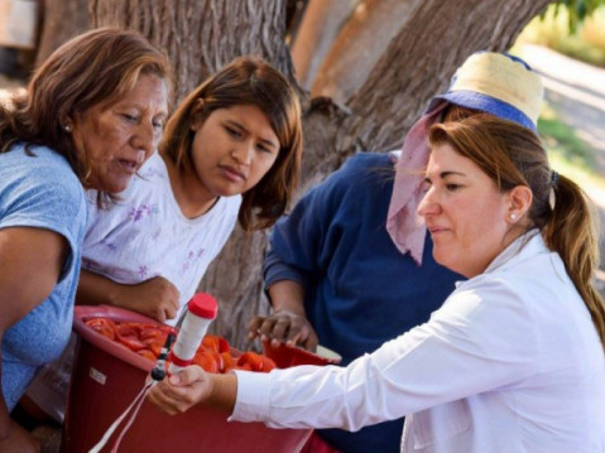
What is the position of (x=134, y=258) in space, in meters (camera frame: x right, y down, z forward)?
(-0.45, 0.08, 2.99)

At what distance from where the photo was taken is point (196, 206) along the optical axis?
10.4 feet

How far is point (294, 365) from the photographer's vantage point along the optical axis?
2.88 metres

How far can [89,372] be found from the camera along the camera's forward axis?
252cm

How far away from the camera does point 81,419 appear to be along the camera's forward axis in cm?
258

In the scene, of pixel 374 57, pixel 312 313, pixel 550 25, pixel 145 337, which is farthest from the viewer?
pixel 550 25

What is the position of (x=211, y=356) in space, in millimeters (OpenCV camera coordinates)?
(-208, 298, 2551)

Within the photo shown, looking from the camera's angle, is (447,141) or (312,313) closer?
(447,141)

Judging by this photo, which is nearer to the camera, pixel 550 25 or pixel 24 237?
pixel 24 237

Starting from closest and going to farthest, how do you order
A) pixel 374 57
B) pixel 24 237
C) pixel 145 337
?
pixel 24 237 → pixel 145 337 → pixel 374 57

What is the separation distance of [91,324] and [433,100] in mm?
1059

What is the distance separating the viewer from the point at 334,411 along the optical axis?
2422 mm

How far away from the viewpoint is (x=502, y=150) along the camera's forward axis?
2457 mm

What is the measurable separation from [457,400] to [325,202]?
0.89m

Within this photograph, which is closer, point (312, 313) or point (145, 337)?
point (145, 337)

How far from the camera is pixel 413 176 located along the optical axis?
2965 millimetres

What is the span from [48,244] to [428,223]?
0.84 meters

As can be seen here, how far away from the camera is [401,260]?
9.86ft

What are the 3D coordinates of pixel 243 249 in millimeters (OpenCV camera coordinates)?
(-236, 90, 4422)

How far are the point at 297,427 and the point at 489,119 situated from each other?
818 millimetres

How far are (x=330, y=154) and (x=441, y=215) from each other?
6.92ft

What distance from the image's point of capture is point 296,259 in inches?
128

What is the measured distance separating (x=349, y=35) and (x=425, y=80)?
1.73m
